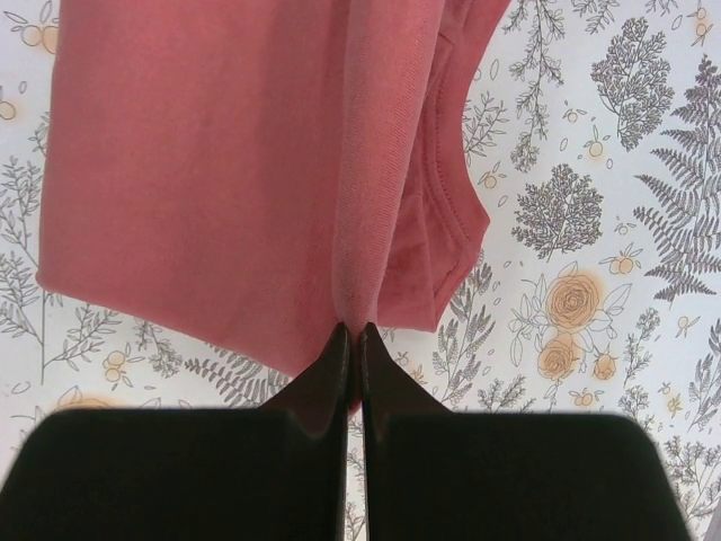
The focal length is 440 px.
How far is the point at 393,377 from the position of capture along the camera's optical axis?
0.319 ft

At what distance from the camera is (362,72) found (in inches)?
5.41

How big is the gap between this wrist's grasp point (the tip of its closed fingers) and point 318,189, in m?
0.061

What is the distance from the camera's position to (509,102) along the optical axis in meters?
0.260

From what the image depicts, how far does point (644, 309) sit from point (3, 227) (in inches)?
15.58

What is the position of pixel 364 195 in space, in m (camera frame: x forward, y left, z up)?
(0.141, -0.001, 0.025)

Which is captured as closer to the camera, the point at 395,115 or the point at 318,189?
the point at 395,115

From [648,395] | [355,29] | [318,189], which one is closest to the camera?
[355,29]

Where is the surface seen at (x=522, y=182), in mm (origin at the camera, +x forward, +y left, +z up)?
(271, -99, 57)

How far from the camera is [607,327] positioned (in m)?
0.302

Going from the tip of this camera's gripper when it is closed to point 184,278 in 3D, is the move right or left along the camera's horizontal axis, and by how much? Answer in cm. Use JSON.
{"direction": "left", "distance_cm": 7.8}

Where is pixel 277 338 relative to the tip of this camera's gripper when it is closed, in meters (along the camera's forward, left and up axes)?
(0.037, 0.034, -0.007)

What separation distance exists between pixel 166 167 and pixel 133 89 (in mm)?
34

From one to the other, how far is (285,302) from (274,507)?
0.150 meters

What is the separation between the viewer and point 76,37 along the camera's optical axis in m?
0.184

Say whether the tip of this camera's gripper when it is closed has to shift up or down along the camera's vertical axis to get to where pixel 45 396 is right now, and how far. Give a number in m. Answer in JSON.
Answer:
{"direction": "down", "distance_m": 0.051}

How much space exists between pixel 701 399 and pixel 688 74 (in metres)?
0.230

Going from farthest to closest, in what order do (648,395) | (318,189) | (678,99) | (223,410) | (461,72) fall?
(648,395) → (678,99) → (461,72) → (318,189) → (223,410)

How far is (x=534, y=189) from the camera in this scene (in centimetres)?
27.4

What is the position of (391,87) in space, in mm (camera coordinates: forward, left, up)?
(137, -10, 58)

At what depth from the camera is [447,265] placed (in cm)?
27.0

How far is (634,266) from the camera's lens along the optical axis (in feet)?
0.971

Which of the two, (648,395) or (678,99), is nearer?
(678,99)

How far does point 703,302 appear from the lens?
31.0 cm

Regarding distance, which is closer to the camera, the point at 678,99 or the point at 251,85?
the point at 251,85

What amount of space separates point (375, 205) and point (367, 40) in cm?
5.1

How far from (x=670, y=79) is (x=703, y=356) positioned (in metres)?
0.196
